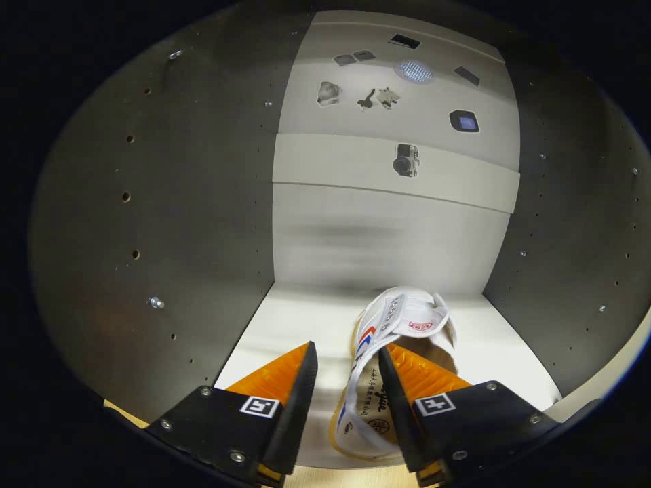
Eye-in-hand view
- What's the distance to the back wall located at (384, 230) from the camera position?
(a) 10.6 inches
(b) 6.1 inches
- (a) 10.6 inches
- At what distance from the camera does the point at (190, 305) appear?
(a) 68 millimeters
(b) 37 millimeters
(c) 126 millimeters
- (c) 126 millimeters
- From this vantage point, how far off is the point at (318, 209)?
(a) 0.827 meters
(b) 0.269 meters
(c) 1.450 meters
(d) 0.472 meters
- (b) 0.269 meters
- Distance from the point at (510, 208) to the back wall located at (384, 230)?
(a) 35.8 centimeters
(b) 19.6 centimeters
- (b) 19.6 centimeters
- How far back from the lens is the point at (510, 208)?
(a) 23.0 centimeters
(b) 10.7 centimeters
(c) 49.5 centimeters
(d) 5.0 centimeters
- (a) 23.0 centimeters
